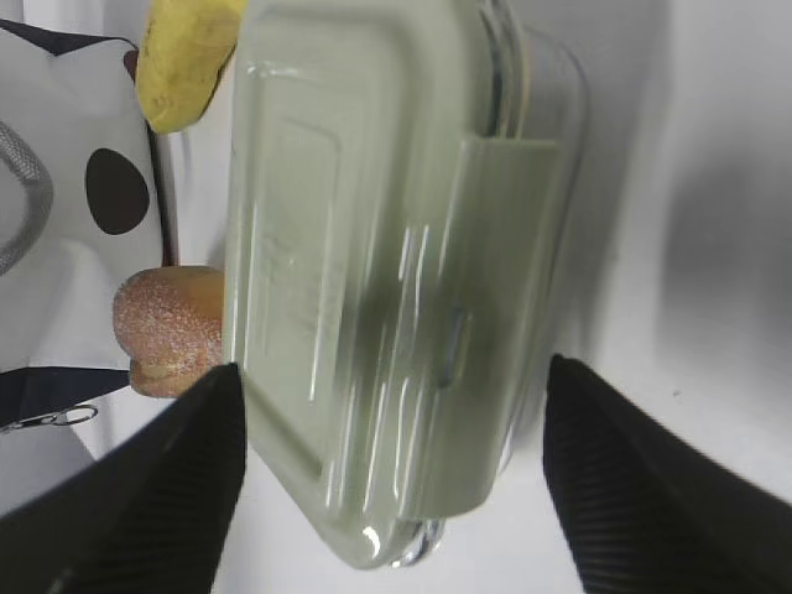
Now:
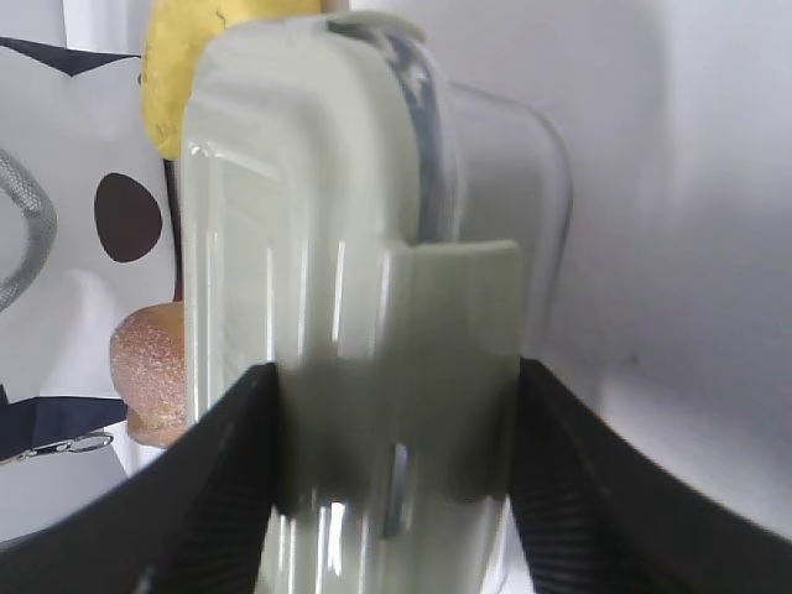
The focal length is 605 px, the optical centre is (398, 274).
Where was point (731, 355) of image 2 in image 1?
[692, 235]
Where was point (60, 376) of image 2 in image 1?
[50, 347]
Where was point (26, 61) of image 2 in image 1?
[18, 41]
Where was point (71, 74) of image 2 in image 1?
[56, 54]
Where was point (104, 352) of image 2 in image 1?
[94, 322]
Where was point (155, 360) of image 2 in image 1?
[165, 311]
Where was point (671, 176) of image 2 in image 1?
[644, 100]
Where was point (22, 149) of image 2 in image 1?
[17, 121]
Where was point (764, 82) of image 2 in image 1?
[714, 21]
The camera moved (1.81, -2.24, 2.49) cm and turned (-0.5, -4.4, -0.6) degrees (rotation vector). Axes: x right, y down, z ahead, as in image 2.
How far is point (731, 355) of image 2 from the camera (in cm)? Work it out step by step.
In image 1: (692, 235)
Lens distortion: small
Corrected for the turn = (692, 235) rotated by (0.5, 4.4, 0.6) degrees = (752, 231)
Parallax in y = 231 - 355 = -124 px
Pixels from centre = 231 - 274 = -43 px
Depth = (focal length * move down - pixels from centre * move ahead) / parallax = (605 * (-2.24) - (-43) * 2.49) / (-124) = (-1355.2 - (-107.07)) / (-124) = -1248.13 / (-124) = 10.1 cm
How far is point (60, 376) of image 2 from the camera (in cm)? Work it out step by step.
In image 1: (50, 347)
Lens distortion: small
Corrected for the turn = (50, 347) rotated by (0.5, 4.4, 0.6) degrees = (109, 336)
Parallax in x = 109 - 60 = 49 px
Pixels from centre = 109 - 398 = -289 px
Depth = (focal length * move right - pixels from centre * move ahead) / parallax = (605 * 1.81 - (-289) * 2.49) / 49 = (1095.05 - (-719.61)) / 49 = 1814.66 / 49 = 37.0 cm
